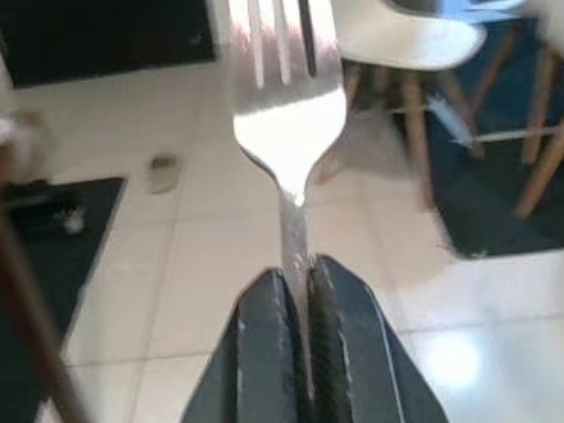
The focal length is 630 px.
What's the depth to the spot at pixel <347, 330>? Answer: about 0.081 m
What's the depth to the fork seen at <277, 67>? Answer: about 0.129 m
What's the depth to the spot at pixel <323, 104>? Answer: about 0.126 m
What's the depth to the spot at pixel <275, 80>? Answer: about 0.128 m
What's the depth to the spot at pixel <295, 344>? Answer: about 0.083 m
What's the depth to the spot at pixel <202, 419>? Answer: about 0.077 m
